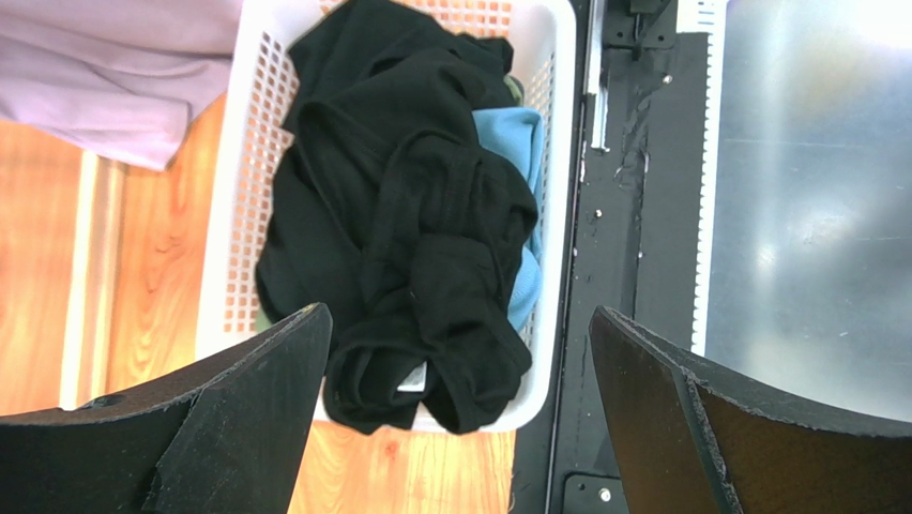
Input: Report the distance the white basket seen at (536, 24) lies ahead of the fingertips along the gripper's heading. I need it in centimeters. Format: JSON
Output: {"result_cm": 30.7}
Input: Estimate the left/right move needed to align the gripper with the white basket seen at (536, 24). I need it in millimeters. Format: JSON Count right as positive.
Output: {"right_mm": 58}
